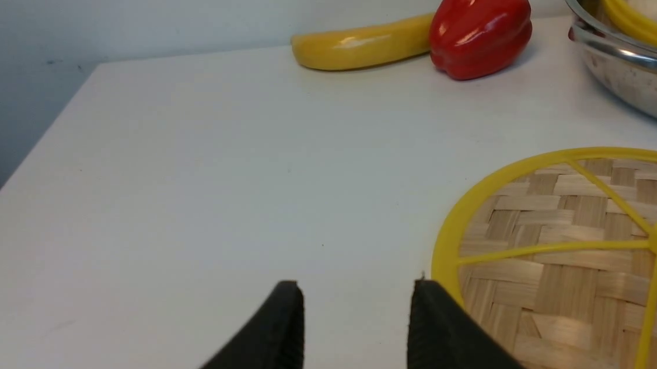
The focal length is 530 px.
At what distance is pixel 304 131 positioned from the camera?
43.5 centimetres

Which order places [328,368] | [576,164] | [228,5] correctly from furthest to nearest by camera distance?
1. [228,5]
2. [576,164]
3. [328,368]

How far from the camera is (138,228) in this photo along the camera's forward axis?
36.5 centimetres

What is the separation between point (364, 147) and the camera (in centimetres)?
40.9

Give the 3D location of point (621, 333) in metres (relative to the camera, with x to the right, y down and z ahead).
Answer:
(0.137, 0.070, 0.243)

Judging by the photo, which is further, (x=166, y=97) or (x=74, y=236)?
(x=166, y=97)

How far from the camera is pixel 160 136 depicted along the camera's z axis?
45.5cm

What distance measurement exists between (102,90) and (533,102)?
406 millimetres

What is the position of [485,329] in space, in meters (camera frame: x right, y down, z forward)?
(0.077, 0.072, 0.258)

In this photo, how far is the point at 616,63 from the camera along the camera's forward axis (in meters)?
0.34

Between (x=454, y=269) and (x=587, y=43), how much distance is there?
0.604 ft

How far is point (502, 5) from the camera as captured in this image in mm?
432

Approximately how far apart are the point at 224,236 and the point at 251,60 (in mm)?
259

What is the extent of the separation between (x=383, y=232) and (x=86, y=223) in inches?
8.18

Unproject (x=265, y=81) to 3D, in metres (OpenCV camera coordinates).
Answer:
(-0.061, -0.099, 0.510)

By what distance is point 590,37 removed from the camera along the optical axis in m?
0.34

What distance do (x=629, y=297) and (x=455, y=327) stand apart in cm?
21.1

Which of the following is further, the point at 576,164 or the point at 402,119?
the point at 402,119

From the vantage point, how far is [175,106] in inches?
19.37

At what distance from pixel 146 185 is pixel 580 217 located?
0.986 feet

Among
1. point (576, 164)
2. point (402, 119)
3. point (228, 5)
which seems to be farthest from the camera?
point (228, 5)

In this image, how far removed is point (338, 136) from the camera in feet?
1.39

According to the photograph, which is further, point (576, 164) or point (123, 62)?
point (123, 62)
